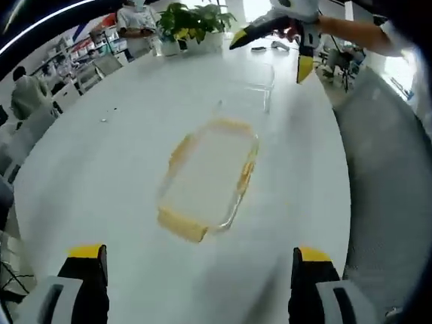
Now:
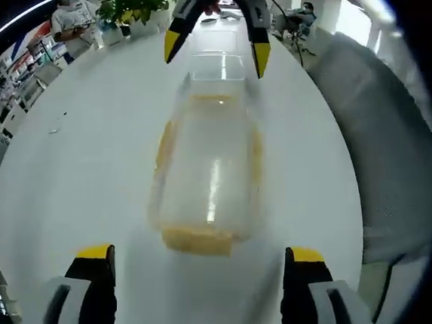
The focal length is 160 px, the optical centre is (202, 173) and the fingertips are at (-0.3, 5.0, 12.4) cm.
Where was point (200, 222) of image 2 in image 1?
[187, 212]
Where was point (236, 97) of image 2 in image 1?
[253, 126]
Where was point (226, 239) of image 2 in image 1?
[201, 229]
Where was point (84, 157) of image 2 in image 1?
[123, 146]
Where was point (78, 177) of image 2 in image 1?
[114, 160]
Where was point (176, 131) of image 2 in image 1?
[194, 145]
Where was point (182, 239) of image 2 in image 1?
[171, 220]
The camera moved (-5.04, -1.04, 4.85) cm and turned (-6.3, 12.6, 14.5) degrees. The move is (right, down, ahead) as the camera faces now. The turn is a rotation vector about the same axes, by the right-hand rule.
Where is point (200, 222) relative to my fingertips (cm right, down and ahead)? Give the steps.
Match in image 1: (187, 212)
Lens distortion: small
Without the rotation = (187, 212) rotated by (6.3, -12.6, -14.5) degrees = (160, 202)
Disparity in x = 160 - 200 = -40 px
Pixels from centre = 160 - 202 = -42 px
Depth = (focal length · move right - pixels from centre · move ahead) / disparity = (160 · (-5.04) - (-42) · 4.85) / (-40) = (-806.4 - (-203.7)) / (-40) = -602.7 / (-40) = 15.1 cm
Right of the camera ≈ -0.1 cm
Down from the camera ≈ 4.8 cm
Offset = (right, down, depth) - fingertips = (-0.1, 4.8, 15.1) - (-0.3, 5.0, 12.4) = (0.2, -0.2, 2.7) cm
Between the fingers? no
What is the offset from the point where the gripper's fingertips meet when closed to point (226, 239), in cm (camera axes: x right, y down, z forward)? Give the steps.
Match in image 1: (201, 229)
Lens distortion: small
Without the rotation = (201, 229) rotated by (6.3, -12.6, -14.5) degrees = (178, 214)
Disparity in x = 178 - 226 = -48 px
Pixels from centre = 178 - 202 = -24 px
Depth = (focal length · move right - pixels from centre · move ahead) / disparity = (160 · (-5.04) - (-24) · 4.85) / (-48) = (-806.4 - (-116.4)) / (-48) = -690 / (-48) = 14.4 cm
Right of the camera ≈ 2.4 cm
Down from the camera ≈ 6.4 cm
Offset = (right, down, depth) - fingertips = (2.4, 6.4, 14.4) - (-0.3, 5.0, 12.4) = (2.7, 1.4, 2.0) cm
Between the fingers? no
